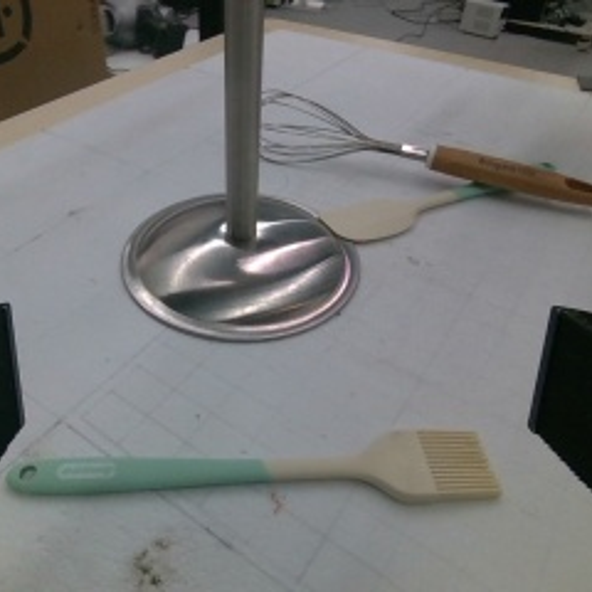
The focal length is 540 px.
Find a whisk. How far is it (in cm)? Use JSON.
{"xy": [319, 139], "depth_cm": 46.7}
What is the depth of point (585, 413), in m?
0.080
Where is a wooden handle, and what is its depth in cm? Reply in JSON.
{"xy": [469, 166], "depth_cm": 38.4}
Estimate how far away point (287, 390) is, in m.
0.260
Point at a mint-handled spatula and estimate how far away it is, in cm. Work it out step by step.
Position in the image: (427, 464)
Edge pixels: (13, 467), (489, 467)
Size in pixels = 489 − 13 = 476 px
Actual size ≈ 20.1 cm
Distance from the camera = focal length × actual size / size in pixels = 540 × 20.1 / 476 = 22.8 cm
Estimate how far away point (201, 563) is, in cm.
19.9
